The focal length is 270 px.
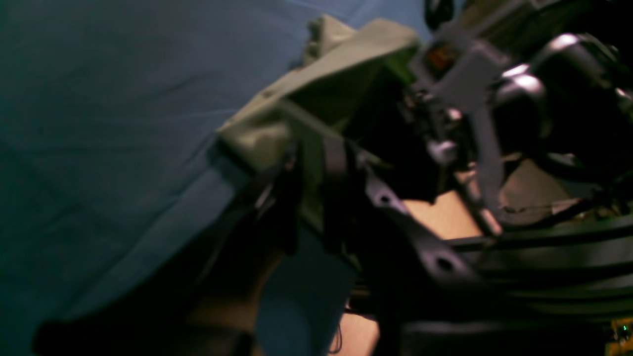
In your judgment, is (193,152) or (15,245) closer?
(15,245)

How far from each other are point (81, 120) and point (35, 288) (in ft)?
0.34

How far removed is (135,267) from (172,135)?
0.10 metres

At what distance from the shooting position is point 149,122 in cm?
19.6

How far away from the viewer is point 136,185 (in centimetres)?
18.2

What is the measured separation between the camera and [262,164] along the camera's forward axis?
220 mm

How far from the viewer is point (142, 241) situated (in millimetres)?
176

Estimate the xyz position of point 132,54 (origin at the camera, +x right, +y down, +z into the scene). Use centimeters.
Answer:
(-14.4, -9.7, 20.3)

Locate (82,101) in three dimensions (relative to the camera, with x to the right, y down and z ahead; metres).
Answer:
(-0.161, -0.053, 0.179)

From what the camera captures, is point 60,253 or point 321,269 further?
point 321,269

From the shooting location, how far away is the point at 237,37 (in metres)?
0.26

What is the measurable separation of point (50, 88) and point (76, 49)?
3.5cm

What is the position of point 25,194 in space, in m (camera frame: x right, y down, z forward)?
(-0.172, 0.008, 0.153)

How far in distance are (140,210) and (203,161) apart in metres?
0.06

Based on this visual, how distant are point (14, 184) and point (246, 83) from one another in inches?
6.72

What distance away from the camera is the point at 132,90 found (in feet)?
0.64

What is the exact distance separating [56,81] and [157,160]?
0.258 feet

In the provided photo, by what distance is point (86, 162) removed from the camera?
17.1 centimetres

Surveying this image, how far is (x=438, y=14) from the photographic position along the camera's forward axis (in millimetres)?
469

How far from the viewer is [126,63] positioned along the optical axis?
0.654ft

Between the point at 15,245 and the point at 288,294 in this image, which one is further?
the point at 288,294
